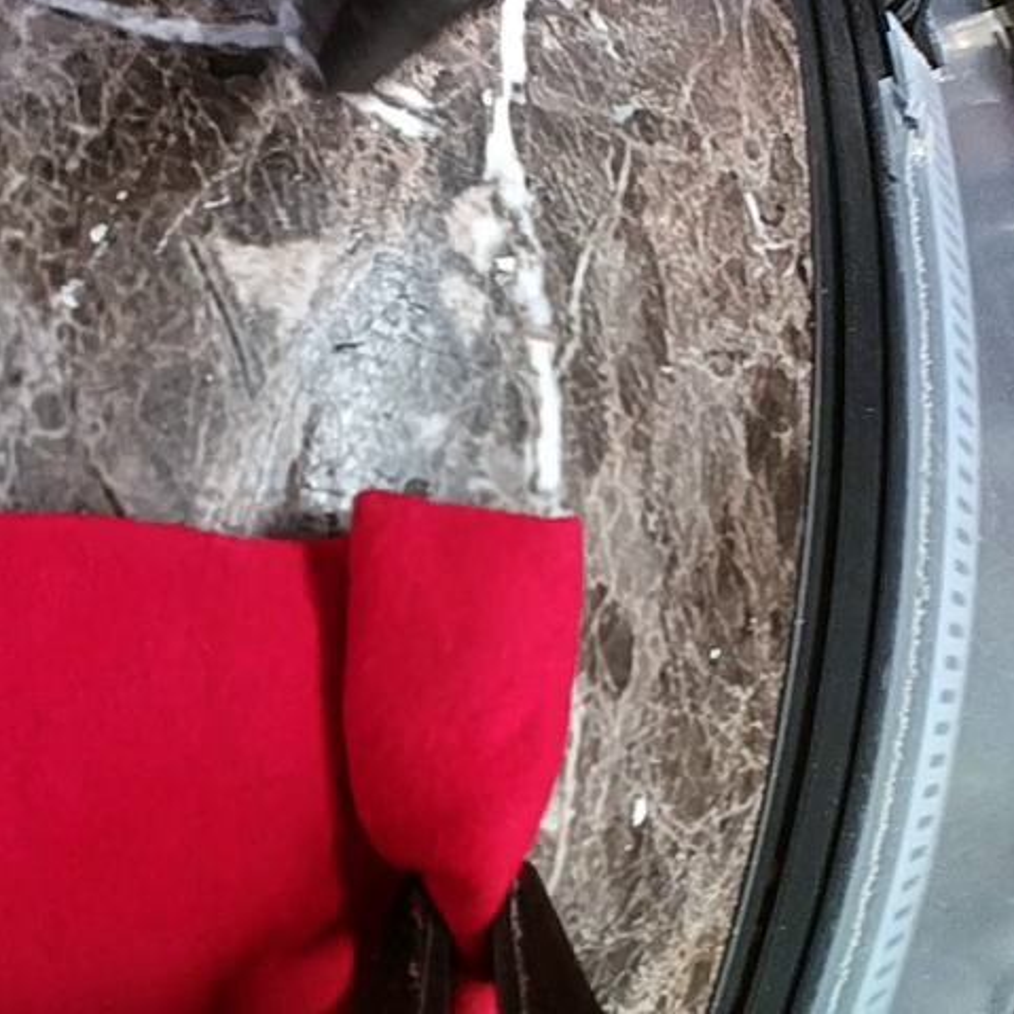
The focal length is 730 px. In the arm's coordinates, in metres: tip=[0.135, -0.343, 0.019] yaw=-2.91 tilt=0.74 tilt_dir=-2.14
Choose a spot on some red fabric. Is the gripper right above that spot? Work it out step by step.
Red fabric: pixel (121, 769)
Where the gripper would land: (435, 866)
Offset right in the picture: about -0.043 m
Offset up in the picture: about 0.022 m
Picture right, in the arm's axes = (cos(yaw), sin(yaw)) = (cos(-2.91), sin(-2.91)) = (-0.973, -0.230)
Picture up, in the arm's axes = (-sin(yaw), cos(yaw)) = (0.230, -0.973)
Move = offset right * picture right + offset up * picture up = -0.043 * (-0.973, -0.230) + 0.022 * (0.230, -0.973) = (0.047, -0.012) m
Target = tip + move = (0.135, -0.343) + (0.047, -0.012) = (0.182, -0.355) m
Distance to move = sqrt(0.047^2 + (-0.012)^2) = 0.049 m
Lined up (within 0.02 m)? 0.049 >= 0.02, so no
